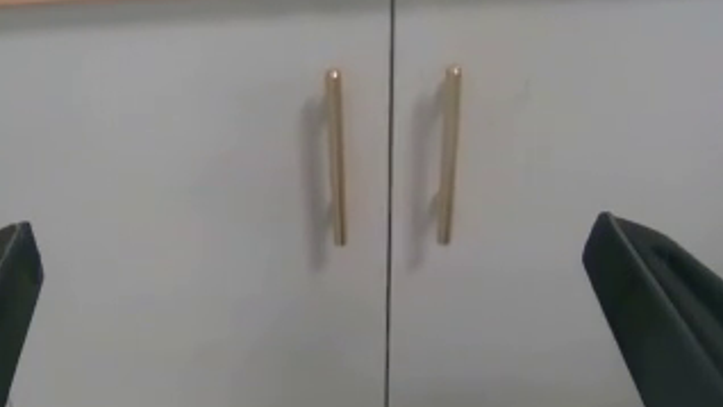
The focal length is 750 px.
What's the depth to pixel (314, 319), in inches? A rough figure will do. Maybe 27 in.
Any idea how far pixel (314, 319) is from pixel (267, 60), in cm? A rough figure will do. Around 26 cm.
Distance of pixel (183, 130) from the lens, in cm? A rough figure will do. Roughly 57 cm from the viewpoint.
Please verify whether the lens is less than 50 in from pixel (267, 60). yep
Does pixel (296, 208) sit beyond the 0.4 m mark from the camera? yep
